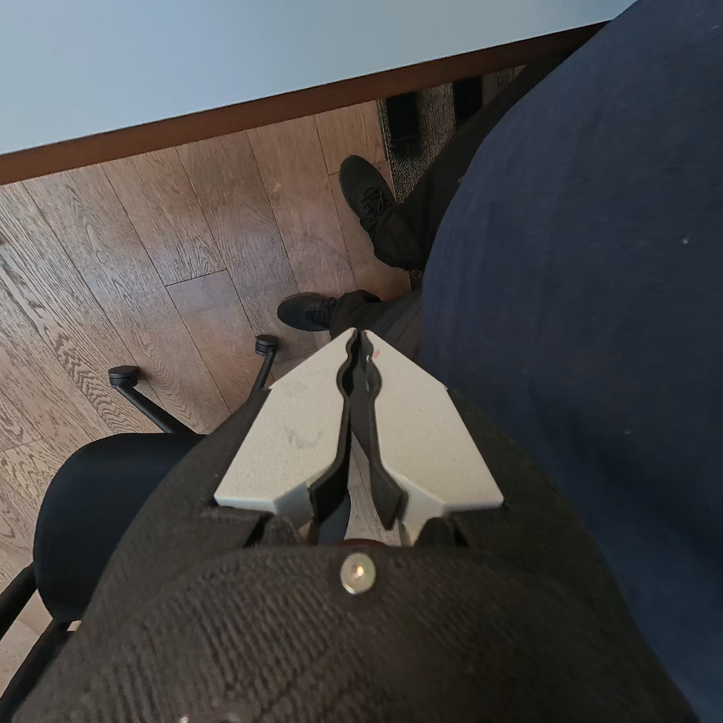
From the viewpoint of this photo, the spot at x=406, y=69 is 13 centimeters away.
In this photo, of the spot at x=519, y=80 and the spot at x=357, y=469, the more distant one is the spot at x=357, y=469.
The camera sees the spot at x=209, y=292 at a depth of 83 centimeters.
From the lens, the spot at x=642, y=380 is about 9 centimeters away.
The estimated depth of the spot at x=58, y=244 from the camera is 72 centimeters.
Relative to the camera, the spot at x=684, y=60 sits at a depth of 9 centimeters.
